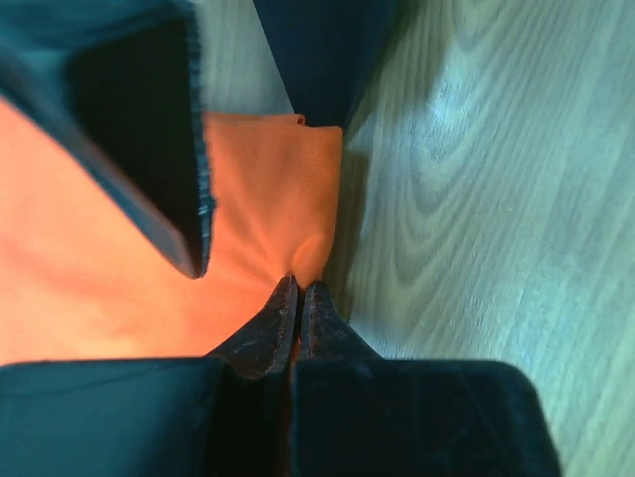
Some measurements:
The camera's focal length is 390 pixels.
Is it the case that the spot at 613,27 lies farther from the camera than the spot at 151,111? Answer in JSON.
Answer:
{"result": true}
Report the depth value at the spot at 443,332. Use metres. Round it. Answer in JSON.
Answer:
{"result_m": 0.16}
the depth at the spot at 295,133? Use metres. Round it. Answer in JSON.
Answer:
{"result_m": 0.15}
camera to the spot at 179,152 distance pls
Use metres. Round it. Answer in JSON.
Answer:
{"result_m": 0.07}
